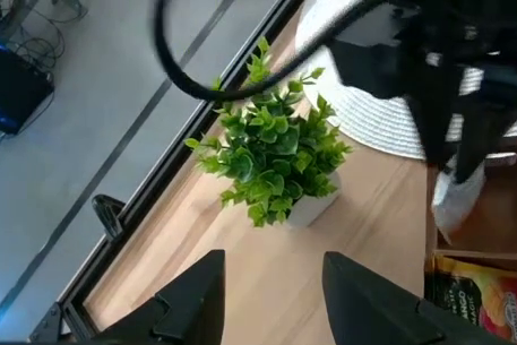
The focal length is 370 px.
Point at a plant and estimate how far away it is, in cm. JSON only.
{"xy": [278, 153], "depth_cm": 26.5}
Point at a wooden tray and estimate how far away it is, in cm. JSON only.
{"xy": [505, 239], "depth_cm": 28.5}
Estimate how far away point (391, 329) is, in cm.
6.8
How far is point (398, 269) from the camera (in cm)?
32.2
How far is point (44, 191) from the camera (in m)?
2.190
